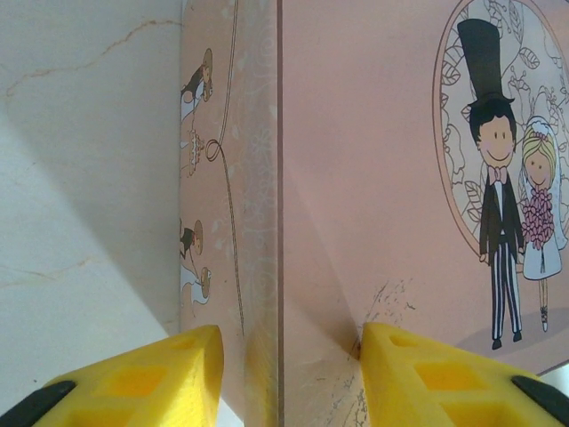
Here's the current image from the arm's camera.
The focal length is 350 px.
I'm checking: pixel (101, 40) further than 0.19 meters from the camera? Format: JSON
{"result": false}
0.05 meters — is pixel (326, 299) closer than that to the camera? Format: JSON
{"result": false}
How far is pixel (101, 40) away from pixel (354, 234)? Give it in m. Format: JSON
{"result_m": 0.128}
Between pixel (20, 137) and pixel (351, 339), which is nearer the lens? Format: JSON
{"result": "pixel (351, 339)"}
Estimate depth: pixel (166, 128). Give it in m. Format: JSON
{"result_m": 0.152}
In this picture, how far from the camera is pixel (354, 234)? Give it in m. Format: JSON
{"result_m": 0.094}
